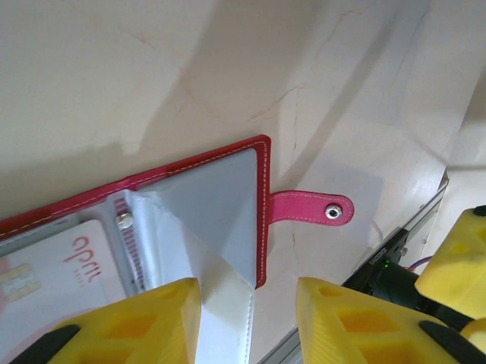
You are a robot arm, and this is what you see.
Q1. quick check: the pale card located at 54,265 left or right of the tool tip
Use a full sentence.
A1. The side of the gripper that the pale card located at 54,265 is on is the left.

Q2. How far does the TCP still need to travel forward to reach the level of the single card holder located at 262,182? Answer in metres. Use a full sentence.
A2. Counting only the direction the gripper points, the single card holder located at 262,182 is ahead of the jaw tips by 0.073 m.

